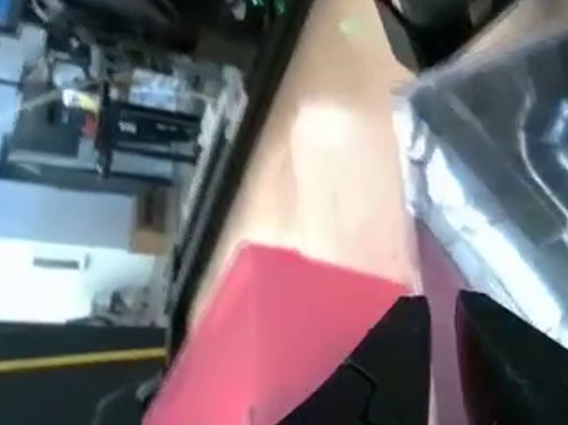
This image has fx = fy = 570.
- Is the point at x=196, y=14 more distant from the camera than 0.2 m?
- yep
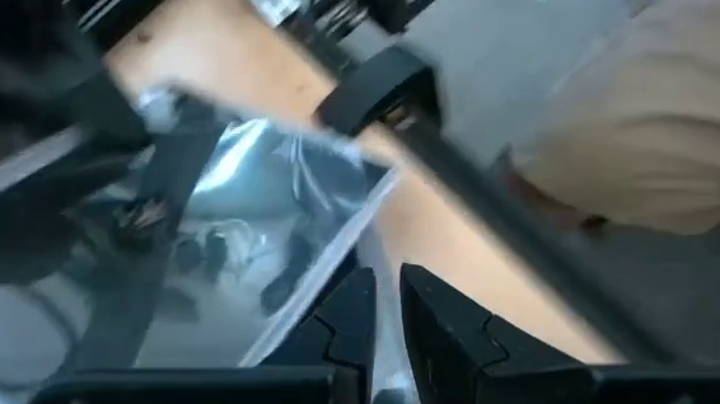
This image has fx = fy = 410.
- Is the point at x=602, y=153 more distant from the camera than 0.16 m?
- yep
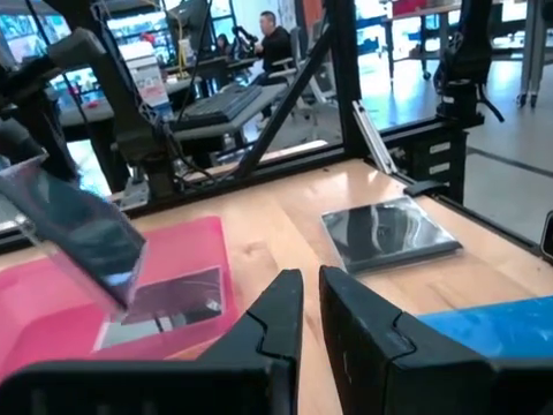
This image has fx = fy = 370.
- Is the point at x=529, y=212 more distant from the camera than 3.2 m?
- nope
